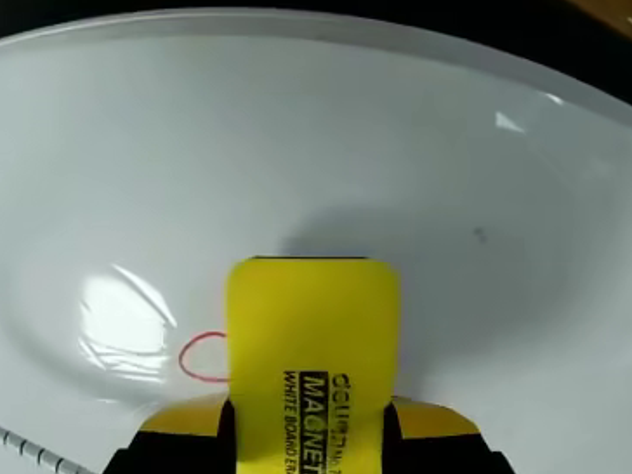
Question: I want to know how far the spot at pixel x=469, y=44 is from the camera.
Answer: about 149 millimeters

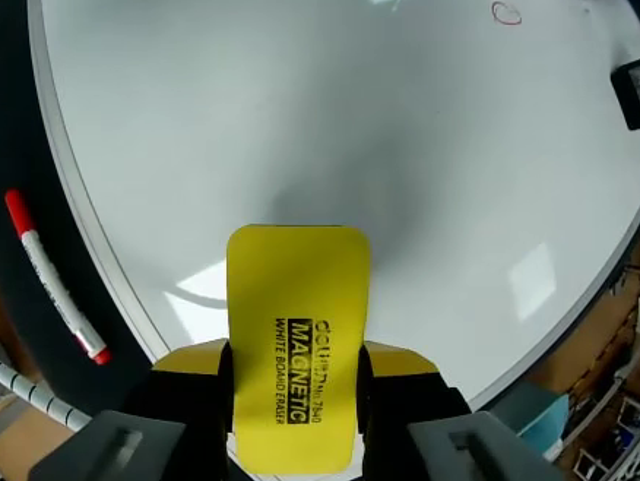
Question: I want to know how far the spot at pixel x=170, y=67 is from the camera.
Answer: about 149 millimeters

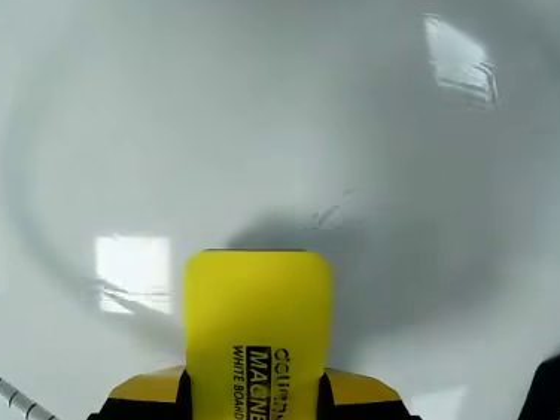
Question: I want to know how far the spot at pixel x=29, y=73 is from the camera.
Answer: about 137 millimeters

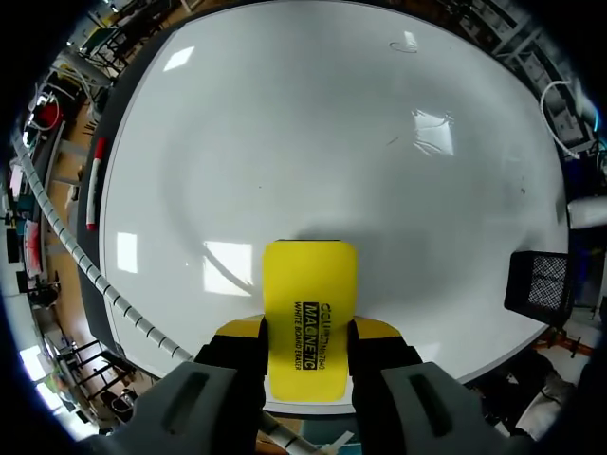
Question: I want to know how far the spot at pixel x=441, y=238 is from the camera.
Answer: about 147 millimeters

